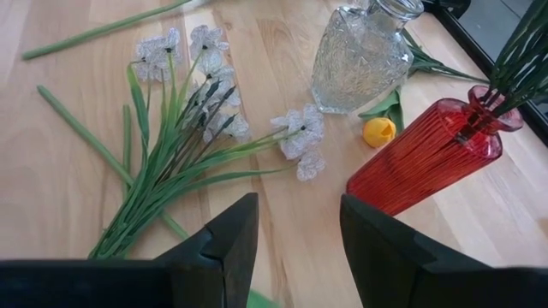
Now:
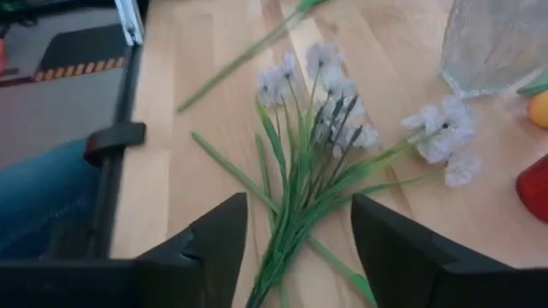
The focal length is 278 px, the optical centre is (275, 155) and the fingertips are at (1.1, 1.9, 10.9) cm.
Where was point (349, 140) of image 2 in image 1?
[220, 126]
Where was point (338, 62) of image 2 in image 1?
[222, 50]
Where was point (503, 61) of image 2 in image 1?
[350, 87]
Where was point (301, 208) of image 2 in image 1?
[158, 183]
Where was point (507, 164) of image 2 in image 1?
[343, 168]
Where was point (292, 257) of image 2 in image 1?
[139, 231]
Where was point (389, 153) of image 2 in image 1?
[255, 145]
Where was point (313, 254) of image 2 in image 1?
[164, 231]
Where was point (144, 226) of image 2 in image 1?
out of view
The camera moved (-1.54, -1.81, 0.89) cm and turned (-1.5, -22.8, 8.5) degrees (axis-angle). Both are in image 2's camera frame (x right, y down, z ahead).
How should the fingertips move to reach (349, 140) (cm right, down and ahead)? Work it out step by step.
In image 1: (220, 126)
Lens distortion: small
Without the rotation = (220, 126) rotated by (1.5, 22.8, -8.5) degrees = (327, 119)
Disparity in x = 327 - 349 = -22 px
Pixels from centre = 327 - 275 = 52 px
Depth = (focal length × move right - pixels from centre × move ahead) / disparity = (278 × (-1.54) - 52 × 0.89) / (-22) = (-428.12 - 46.28) / (-22) = -474.4 / (-22) = 21.6 cm
Right of the camera = (x - centre x) × depth / focal length = (349 - 275) × 21.6 / 278 = 5.7 cm
Down from the camera = (y - centre y) × depth / focal length = (140 - 155) × 21.6 / 278 = -1.2 cm
Offset = (right, down, depth) - fingertips = (5.7, -1.2, 21.6) - (1.1, 1.9, 10.9) = (4.6, -3.1, 10.7) cm
Is that point where the fingertips would close? no
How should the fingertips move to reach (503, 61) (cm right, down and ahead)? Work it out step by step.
In image 1: (350, 87)
Lens distortion: small, but the point shifts too little to triangulate reliably
Depth by eye ≈ 21.1 cm
Right of the camera ≈ 17.5 cm
Down from the camera ≈ -7.3 cm
Offset = (right, down, depth) - fingertips = (17.5, -7.3, 21.1) - (1.1, 1.9, 10.9) = (16.4, -9.2, 10.2) cm
Is that point where the fingertips would close? no
